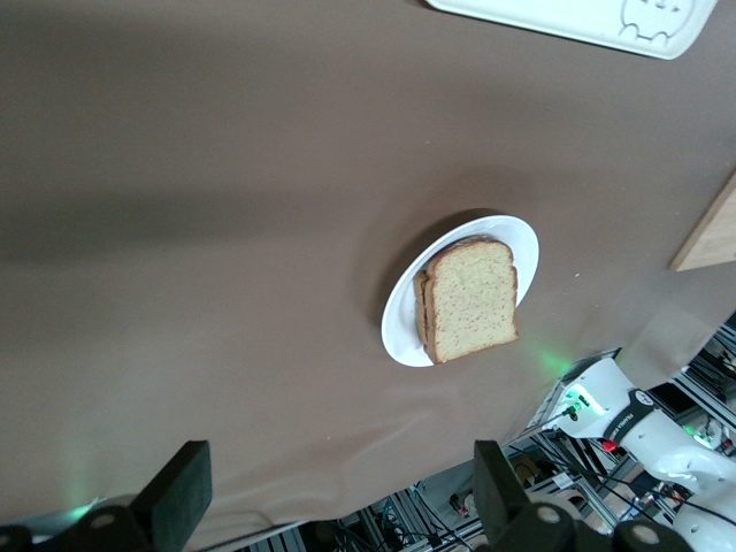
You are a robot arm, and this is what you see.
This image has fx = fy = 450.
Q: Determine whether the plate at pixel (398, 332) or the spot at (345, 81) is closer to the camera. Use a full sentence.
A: Between the spot at (345, 81) and the plate at pixel (398, 332), the nearer to the camera turns out to be the spot at (345, 81).
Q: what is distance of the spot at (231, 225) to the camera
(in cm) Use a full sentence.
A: The camera is separated from the spot at (231, 225) by 37.0cm.
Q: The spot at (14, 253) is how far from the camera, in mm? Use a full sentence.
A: Along the camera's viewing axis, the spot at (14, 253) is 303mm out.
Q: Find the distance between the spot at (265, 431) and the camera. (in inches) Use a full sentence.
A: Relative to the camera, the spot at (265, 431) sits at a depth of 22.0in.
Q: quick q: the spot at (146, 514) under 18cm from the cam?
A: yep
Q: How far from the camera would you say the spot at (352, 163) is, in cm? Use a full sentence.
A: The spot at (352, 163) is at a depth of 39.2cm.
